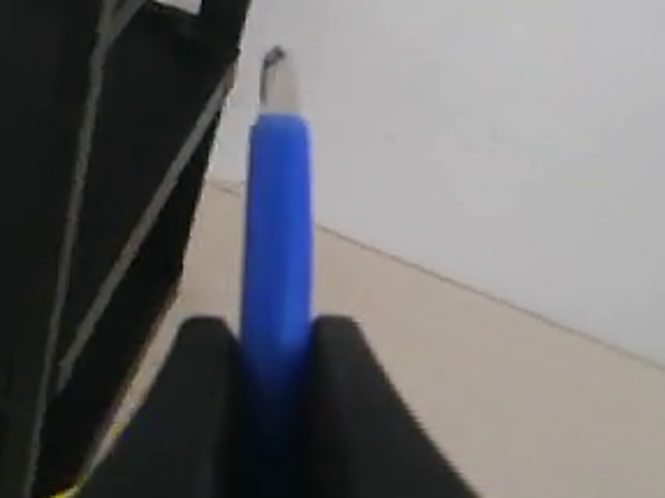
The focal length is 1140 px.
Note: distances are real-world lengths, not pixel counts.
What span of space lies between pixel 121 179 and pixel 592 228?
1.036 ft

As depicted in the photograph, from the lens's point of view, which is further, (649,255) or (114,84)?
(649,255)

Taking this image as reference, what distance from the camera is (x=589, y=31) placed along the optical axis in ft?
1.935

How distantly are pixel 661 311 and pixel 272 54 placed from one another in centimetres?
27.7

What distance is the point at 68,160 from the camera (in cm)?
31.7

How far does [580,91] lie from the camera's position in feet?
2.019

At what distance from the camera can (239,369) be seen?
10.7 centimetres

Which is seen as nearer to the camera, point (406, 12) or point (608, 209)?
point (406, 12)

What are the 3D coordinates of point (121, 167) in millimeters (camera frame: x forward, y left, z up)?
(471, 88, 33)

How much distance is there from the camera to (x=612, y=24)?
1.916ft

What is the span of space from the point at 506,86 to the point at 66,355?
0.317 metres

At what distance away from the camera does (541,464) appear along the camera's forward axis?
0.661 m

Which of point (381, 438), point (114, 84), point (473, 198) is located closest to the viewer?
point (381, 438)

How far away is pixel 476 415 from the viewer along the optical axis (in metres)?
0.672

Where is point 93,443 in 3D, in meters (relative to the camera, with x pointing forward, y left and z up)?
(0.577, 0.118, -0.095)

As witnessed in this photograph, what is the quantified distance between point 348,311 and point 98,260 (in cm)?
29.0

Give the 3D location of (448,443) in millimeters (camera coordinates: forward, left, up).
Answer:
(652, -63, -105)

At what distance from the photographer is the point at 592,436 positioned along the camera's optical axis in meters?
0.684

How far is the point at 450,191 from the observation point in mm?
687

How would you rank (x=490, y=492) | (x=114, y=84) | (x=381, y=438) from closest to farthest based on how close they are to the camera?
(x=381, y=438)
(x=114, y=84)
(x=490, y=492)

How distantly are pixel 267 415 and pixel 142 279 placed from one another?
55.3cm

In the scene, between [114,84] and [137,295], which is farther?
[137,295]

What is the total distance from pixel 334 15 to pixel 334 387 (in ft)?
1.791
